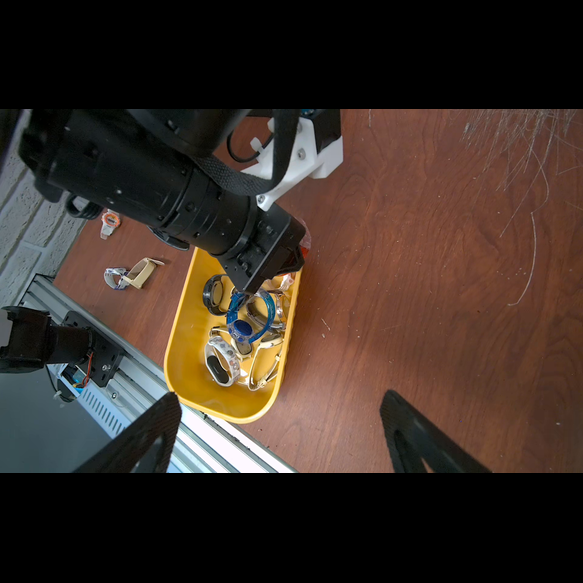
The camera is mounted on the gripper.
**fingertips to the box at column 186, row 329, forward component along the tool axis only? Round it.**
0.18 m

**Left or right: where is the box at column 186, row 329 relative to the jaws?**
left

